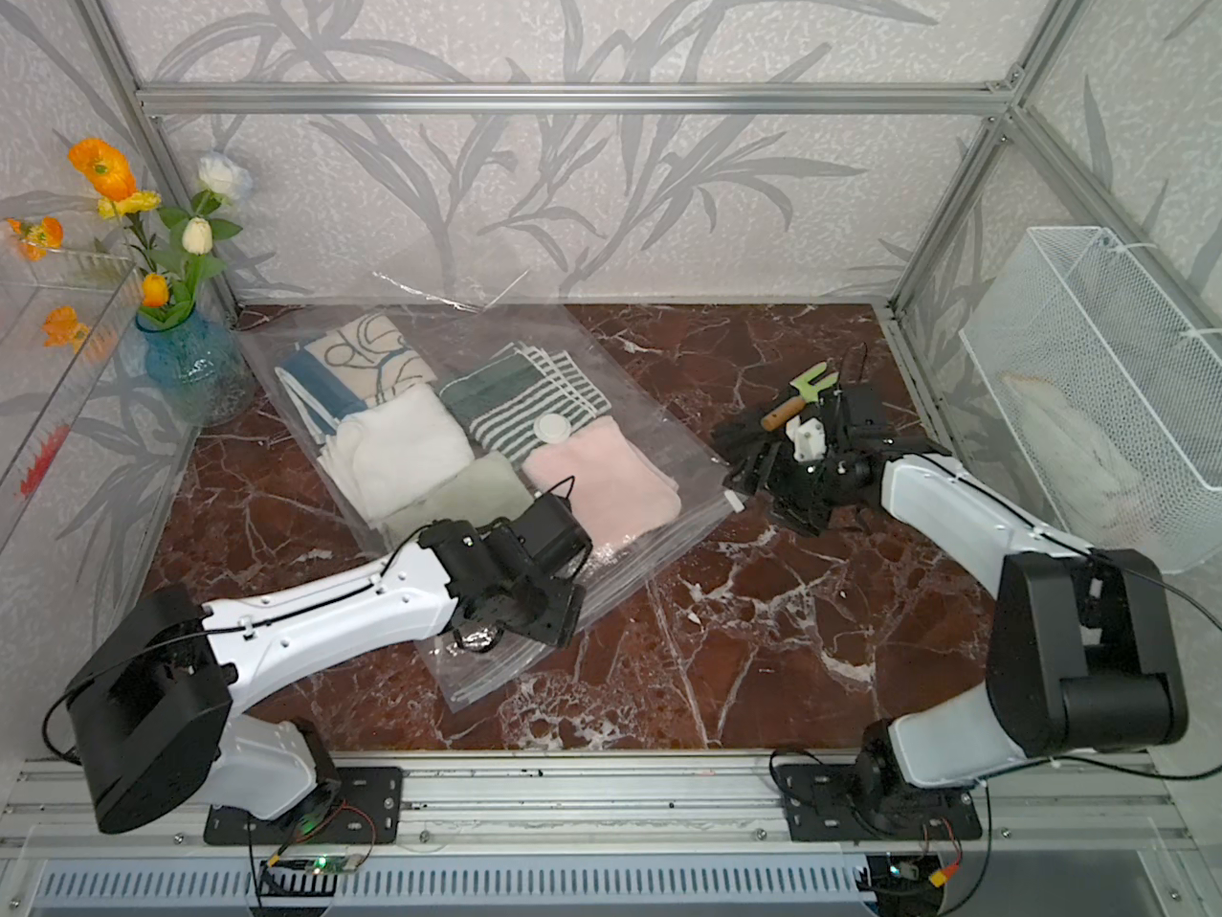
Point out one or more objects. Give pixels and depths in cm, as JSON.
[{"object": "white wire mesh basket", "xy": [1188, 465], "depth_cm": 59.6}, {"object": "blue glass vase", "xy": [196, 371], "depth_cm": 99.1}, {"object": "orange white artificial flowers", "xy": [188, 235], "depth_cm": 90.2}, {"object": "white cloth in basket", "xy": [1099, 489], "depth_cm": 74.6}, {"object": "aluminium cage frame", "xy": [997, 94], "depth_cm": 95.2}]
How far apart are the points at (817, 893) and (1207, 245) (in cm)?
76.7
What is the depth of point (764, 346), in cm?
117.5
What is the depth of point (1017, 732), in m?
0.469
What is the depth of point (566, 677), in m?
0.838
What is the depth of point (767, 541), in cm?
95.4
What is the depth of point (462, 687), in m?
0.800
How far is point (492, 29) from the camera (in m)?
0.917
